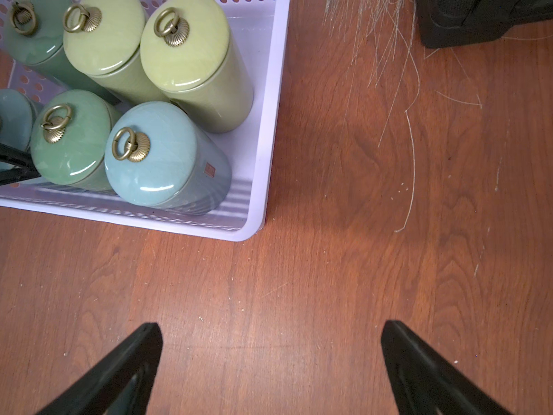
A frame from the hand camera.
Figure out whether the spot at [138, 39] or the spot at [429, 49] is nearer the camera. Tell me briefly.
The spot at [138, 39], it seems.
Can you tell how far the spot at [44, 38] is from the camera? Tell me briefly.
It's 208 mm away.
Is the gap between the camera and the spot at [101, 179] smaller than 500 mm? (yes/no)
Yes.
What's the straight distance from the spot at [429, 49] over to the spot at [44, 38]? Tell me briefly.
Straight line: 367 mm.
I want to know how far the spot at [6, 294] is from the camera. Tell me briefly.
282 mm from the camera.
How far into the scene is the spot at [455, 354], counting from the camera? Tell me briefly.
I'd say 201 mm.
How much distance separates the camera from the spot at [462, 116]? Tell me briefly.
Maybe 219 mm.
